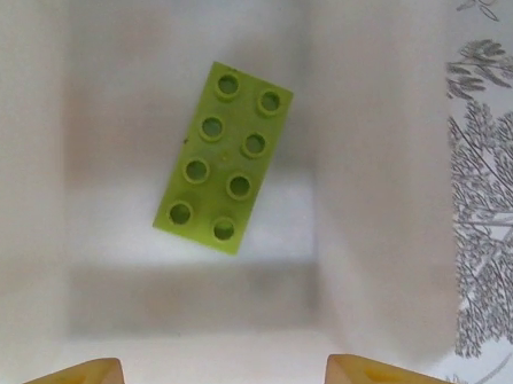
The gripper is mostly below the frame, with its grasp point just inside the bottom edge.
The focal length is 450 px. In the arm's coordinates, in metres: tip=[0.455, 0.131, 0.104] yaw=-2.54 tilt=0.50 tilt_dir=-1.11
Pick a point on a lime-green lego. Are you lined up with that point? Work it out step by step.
Lime-green lego: pixel (222, 157)
Going straight down, the gripper lands at: (206, 310)
Gap right in the image: about 0.006 m
Gap up in the image: about 0.058 m
Image right, in the arm's axes = (cos(yaw), sin(yaw)) = (cos(-2.54), sin(-2.54)) = (-0.824, -0.566)
Image up, in the arm's axes = (-sin(yaw), cos(yaw)) = (0.566, -0.824)
Move = gap right * image right + gap up * image up = 0.006 * (-0.824, -0.566) + 0.058 * (0.566, -0.824) = (0.028, -0.051) m
Goal = tip + move = (0.455, 0.131) + (0.028, -0.051) = (0.483, 0.080) m
Length of the move = sqrt(0.028^2 + (-0.051)^2) = 0.058 m
Lined up (within 0.02 m)? 0.058 >= 0.02, so no
